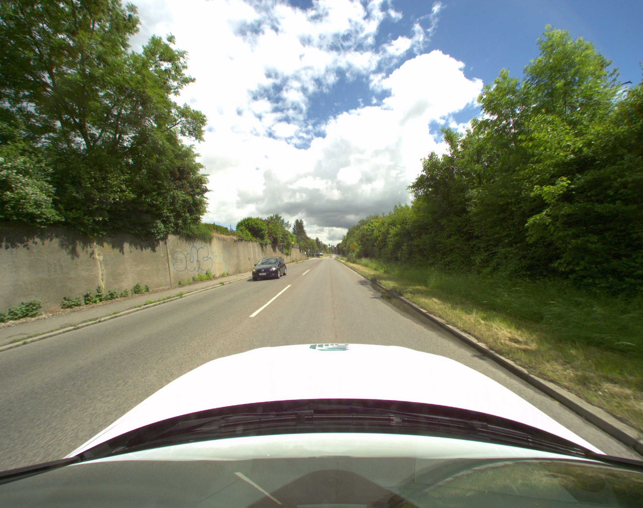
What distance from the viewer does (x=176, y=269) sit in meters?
13.5

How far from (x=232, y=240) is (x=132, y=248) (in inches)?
448

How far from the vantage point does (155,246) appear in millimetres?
12064

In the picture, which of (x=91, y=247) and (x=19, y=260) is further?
(x=91, y=247)

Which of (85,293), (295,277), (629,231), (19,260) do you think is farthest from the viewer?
(295,277)

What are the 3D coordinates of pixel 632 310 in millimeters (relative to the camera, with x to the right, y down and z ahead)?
(5695, 1054, 4468)

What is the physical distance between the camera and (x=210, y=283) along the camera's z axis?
1468 centimetres

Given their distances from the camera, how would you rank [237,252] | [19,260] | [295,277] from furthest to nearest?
[237,252] > [295,277] > [19,260]

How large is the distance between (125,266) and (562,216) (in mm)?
15288

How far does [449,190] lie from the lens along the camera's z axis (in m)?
13.2

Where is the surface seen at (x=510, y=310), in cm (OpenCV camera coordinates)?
(448, 139, 583)

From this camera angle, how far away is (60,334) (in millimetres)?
5418

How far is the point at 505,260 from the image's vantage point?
28.5 feet

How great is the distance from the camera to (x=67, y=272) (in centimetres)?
791

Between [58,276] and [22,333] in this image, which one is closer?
[22,333]

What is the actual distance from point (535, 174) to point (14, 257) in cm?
1481

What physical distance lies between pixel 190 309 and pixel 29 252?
4744mm

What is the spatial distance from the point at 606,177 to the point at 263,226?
30.0m

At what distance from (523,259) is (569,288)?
151cm

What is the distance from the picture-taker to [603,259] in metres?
5.76

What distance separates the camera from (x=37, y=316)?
6709 millimetres

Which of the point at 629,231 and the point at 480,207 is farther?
the point at 480,207

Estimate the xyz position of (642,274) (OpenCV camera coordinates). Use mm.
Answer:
(6886, 463, 5238)
